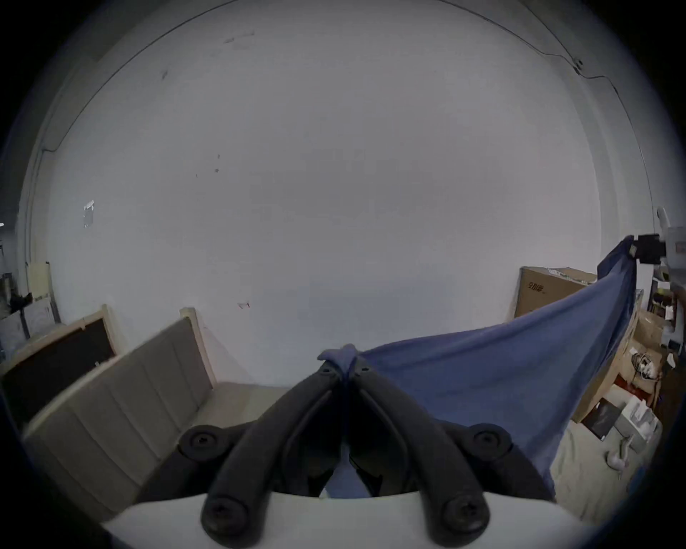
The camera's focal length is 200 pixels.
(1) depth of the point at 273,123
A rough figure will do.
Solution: about 61 cm
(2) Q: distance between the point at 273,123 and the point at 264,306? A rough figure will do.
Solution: about 71 cm
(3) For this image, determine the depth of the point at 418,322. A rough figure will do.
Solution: about 77 cm
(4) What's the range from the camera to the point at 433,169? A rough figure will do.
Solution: about 66 cm
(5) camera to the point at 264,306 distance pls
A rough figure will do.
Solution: about 74 cm
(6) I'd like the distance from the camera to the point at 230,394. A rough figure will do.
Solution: about 70 cm
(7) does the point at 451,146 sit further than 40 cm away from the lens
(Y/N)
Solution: Y
